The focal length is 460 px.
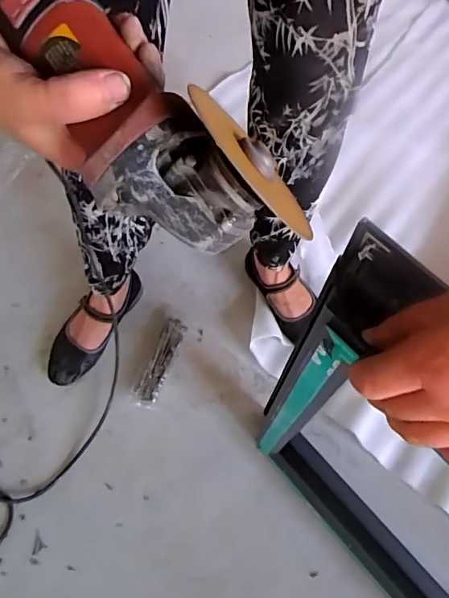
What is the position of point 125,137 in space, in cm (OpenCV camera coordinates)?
(-5.1, -8.4, 23.7)

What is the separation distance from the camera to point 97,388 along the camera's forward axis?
0.85m

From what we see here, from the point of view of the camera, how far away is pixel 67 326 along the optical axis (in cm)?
87.3

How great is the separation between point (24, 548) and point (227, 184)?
0.74m

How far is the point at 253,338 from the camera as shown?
87.1cm

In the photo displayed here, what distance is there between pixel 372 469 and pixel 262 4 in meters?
0.72

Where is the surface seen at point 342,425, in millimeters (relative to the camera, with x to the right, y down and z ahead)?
(208, 224, 803)

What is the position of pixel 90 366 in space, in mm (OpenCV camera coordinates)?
(-250, 127, 851)

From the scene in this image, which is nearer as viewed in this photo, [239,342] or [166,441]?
[166,441]

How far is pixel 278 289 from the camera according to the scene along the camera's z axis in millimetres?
870

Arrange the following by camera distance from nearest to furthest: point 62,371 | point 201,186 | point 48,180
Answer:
1. point 201,186
2. point 62,371
3. point 48,180

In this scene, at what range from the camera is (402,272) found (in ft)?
1.02

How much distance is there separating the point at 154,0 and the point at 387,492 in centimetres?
78.3

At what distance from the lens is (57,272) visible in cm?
101.5

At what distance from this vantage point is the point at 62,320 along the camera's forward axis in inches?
37.23

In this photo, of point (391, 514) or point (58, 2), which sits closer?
point (58, 2)

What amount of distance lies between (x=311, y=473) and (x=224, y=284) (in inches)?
16.19

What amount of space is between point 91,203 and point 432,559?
764mm

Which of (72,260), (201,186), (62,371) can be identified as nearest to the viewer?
(201,186)

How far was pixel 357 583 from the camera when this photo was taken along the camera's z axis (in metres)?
0.71

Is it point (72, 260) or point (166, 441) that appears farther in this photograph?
point (72, 260)

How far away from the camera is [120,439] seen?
0.80 metres

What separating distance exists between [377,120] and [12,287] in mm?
980
